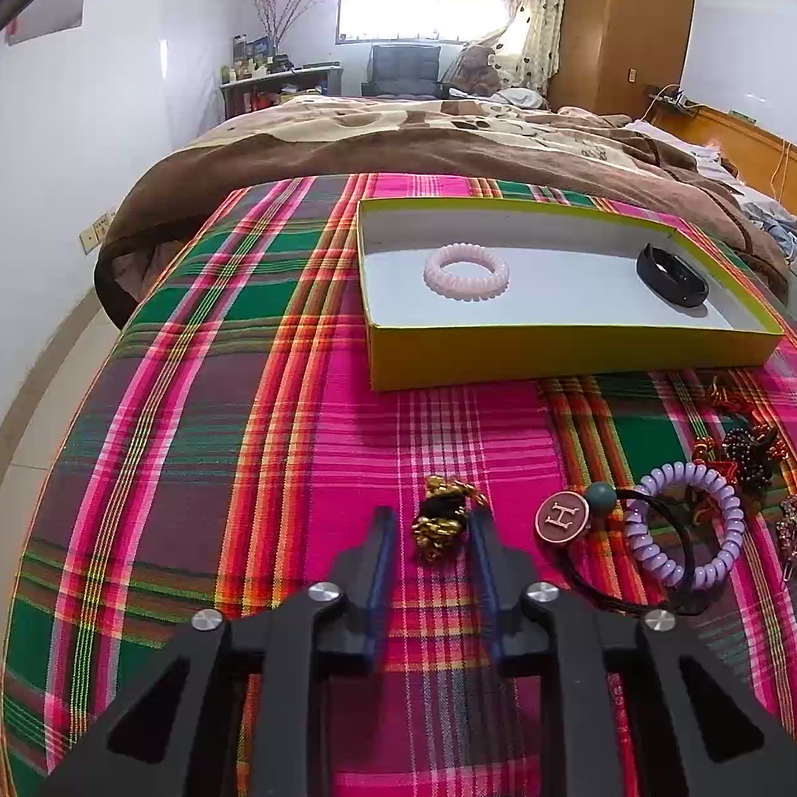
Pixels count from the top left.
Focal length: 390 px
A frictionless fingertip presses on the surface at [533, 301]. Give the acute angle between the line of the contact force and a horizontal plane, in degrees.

~89°

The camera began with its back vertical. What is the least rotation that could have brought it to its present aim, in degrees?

~49°

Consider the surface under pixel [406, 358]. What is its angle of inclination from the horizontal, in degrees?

~88°

